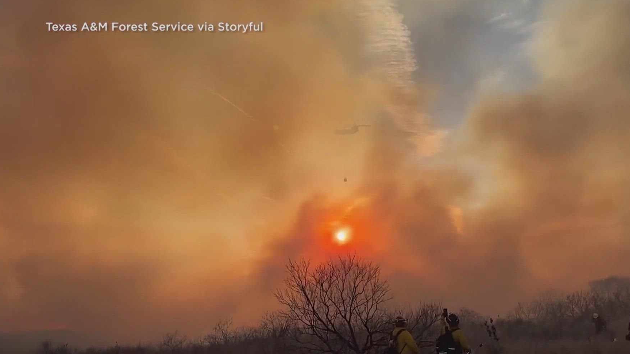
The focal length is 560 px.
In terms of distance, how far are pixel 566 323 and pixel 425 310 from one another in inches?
875

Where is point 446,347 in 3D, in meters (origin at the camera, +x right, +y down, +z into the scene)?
(3.23, 4.20, 13.67)

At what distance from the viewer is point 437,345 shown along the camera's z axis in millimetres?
13877

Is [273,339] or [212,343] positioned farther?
[212,343]

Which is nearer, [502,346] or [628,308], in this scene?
[502,346]

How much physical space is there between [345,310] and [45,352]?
90.5 ft

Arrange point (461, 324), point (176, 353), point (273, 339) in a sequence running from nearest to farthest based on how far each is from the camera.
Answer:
point (273, 339) → point (176, 353) → point (461, 324)

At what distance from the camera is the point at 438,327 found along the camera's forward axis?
24.4m

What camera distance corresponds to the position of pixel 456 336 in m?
13.6

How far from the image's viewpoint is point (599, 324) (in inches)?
1187

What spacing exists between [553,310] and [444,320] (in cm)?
5051

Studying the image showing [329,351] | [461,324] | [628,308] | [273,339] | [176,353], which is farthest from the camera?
[628,308]

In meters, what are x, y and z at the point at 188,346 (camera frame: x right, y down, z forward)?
(-8.93, 12.01, 39.46)

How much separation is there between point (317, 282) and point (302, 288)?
624 mm

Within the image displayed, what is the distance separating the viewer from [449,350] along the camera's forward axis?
537 inches

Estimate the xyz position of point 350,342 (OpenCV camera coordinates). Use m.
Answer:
(1.35, 6.23, 20.92)

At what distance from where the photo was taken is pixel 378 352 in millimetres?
20540

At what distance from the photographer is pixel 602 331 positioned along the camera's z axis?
3104cm

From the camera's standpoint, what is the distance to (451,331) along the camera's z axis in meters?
13.8

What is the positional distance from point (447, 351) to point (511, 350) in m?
11.7

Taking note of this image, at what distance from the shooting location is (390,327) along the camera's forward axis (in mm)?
20767

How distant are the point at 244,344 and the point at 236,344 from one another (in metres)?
1.74
